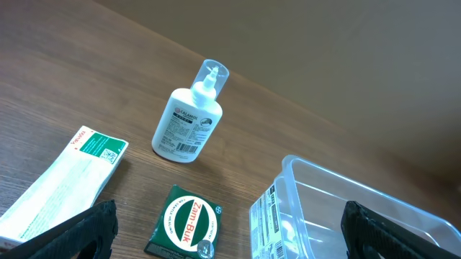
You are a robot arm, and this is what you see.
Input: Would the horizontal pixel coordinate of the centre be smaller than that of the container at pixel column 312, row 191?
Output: yes
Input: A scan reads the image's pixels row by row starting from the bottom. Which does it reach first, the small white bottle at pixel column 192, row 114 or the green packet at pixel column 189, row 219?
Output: the green packet
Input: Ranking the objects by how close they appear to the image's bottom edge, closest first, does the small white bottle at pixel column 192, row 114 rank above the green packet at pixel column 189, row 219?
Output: no
